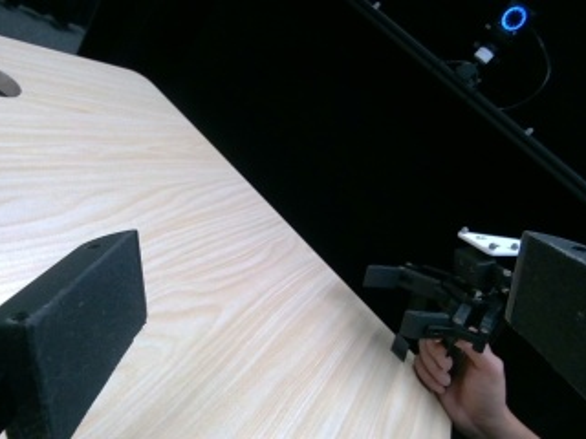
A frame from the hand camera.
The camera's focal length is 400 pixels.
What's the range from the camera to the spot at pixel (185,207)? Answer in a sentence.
The range from the camera to the spot at pixel (185,207) is 39.4 cm.
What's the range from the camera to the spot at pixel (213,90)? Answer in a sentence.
The range from the camera to the spot at pixel (213,90) is 148.0 cm.
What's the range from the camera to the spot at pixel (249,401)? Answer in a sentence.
The range from the camera to the spot at pixel (249,401) is 26.6 cm.
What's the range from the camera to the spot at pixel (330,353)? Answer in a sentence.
The range from the camera to the spot at pixel (330,353) is 36.7 cm.
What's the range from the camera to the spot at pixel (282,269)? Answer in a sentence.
The range from the camera to the spot at pixel (282,269) is 42.7 cm.
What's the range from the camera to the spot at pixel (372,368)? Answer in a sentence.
The range from the camera to the spot at pixel (372,368) is 39.3 cm.
